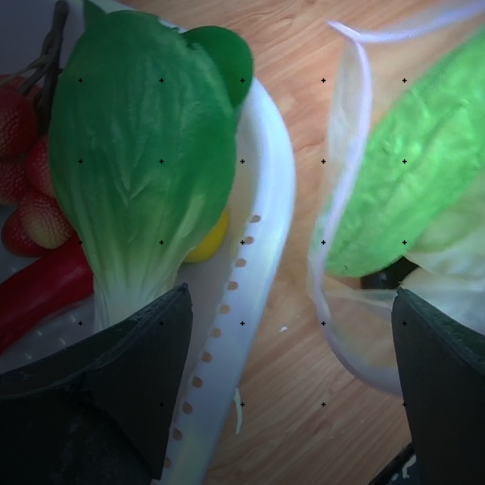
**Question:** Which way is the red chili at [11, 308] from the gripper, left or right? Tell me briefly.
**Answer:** Confirmed: left.

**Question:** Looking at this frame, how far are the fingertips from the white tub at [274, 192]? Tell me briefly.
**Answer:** Looks like 3.3 in.

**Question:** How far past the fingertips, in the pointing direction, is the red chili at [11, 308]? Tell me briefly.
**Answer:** That'd be 2.5 in.

